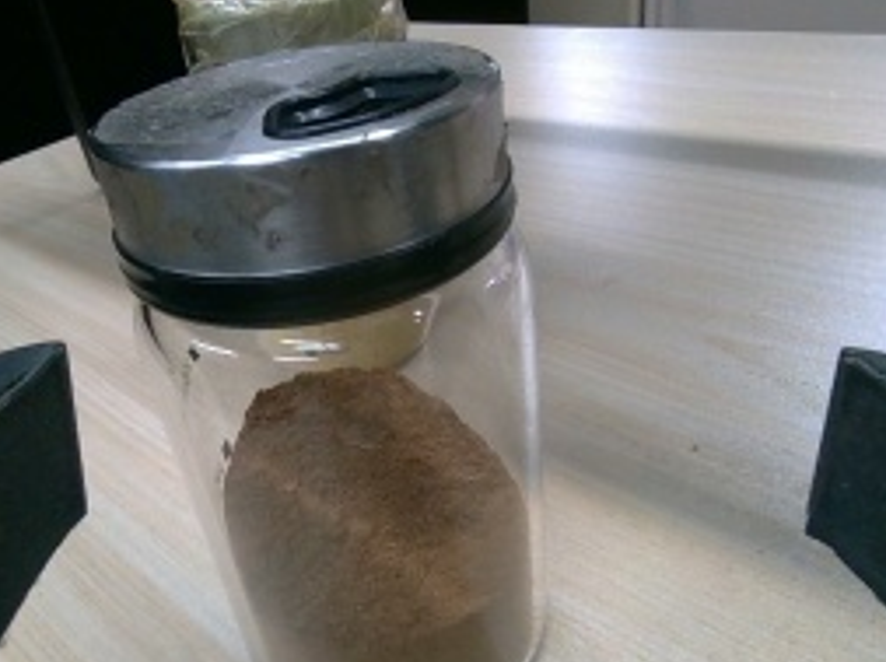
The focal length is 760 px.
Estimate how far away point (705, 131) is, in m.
0.352
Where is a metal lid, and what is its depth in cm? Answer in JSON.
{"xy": [302, 169], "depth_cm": 8.0}
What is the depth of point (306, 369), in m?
0.093
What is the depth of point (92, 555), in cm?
18.5
